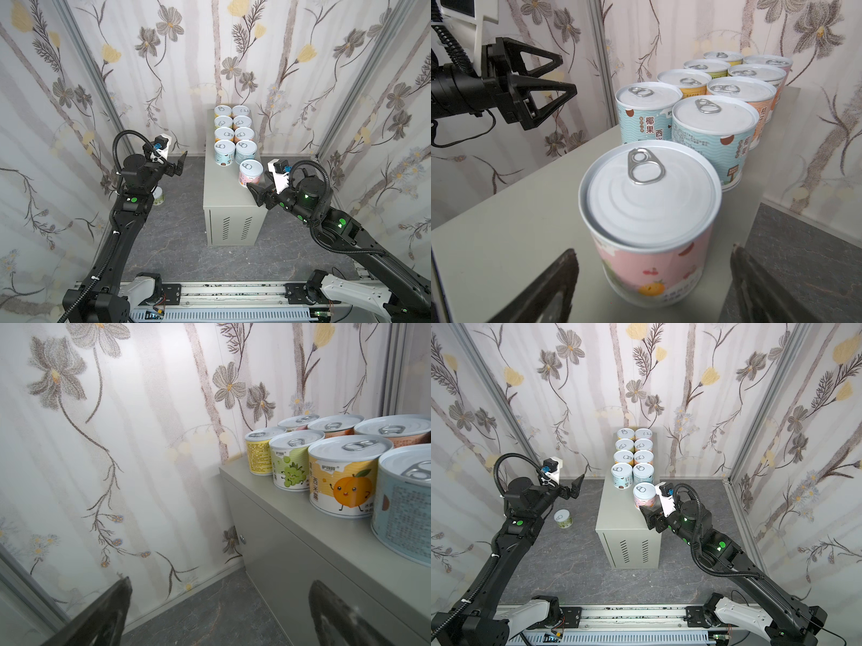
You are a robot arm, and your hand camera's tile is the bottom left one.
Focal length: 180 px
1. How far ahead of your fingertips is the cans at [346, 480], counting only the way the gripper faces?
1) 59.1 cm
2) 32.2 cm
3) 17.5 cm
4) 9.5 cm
4) 9.5 cm
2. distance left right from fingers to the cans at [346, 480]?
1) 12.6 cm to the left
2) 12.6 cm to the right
2) 12.6 cm to the right
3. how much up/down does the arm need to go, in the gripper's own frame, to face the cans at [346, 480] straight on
1.1 cm up
